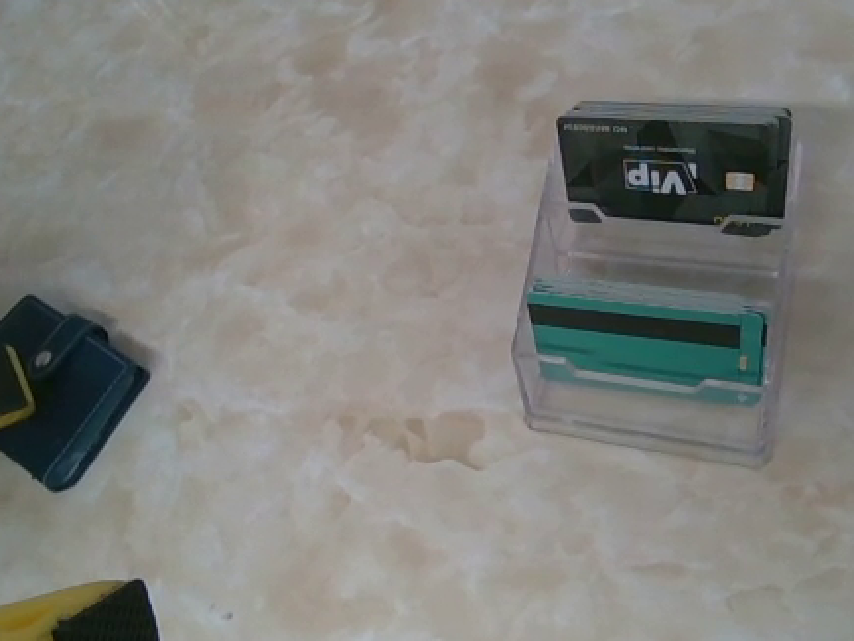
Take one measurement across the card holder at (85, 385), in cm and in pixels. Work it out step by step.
Real size ≈ 7.9 cm
Edges: (2, 451), (93, 324)
Size in pixels = √((93 − 2)² + (451 − 324)²) = 156 px
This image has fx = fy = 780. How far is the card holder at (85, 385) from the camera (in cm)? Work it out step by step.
Depth = focal length × real size ÷ size in pixels = 780 × 7.9 ÷ 156 = 39.5 cm
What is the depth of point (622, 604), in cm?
31.0
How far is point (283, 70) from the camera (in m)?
0.50
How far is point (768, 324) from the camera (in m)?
0.29
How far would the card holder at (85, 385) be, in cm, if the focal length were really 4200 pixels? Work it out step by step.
Depth = focal length × real size ÷ size in pixels = 4200 × 7.9 ÷ 156 = 212.7 cm
